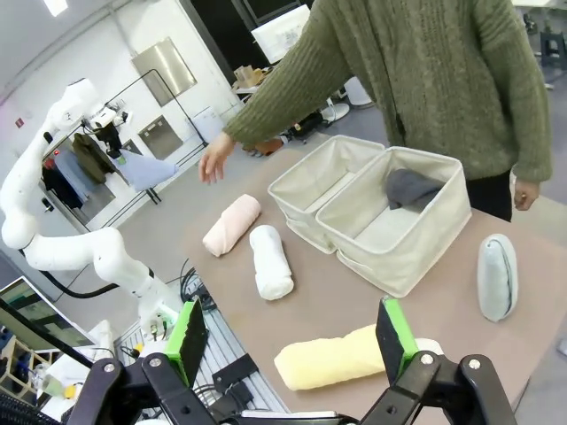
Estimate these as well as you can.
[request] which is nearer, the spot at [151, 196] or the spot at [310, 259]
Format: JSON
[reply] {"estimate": "spot at [310, 259]"}
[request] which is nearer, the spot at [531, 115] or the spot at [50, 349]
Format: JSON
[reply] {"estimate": "spot at [531, 115]"}
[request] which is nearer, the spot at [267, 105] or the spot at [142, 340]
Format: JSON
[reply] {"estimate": "spot at [267, 105]"}
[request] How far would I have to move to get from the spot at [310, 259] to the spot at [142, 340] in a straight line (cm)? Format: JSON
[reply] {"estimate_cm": 73.1}
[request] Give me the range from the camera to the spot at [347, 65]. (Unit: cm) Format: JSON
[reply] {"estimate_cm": 74.9}
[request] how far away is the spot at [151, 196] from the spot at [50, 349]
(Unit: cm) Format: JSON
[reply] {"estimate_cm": 334.2}
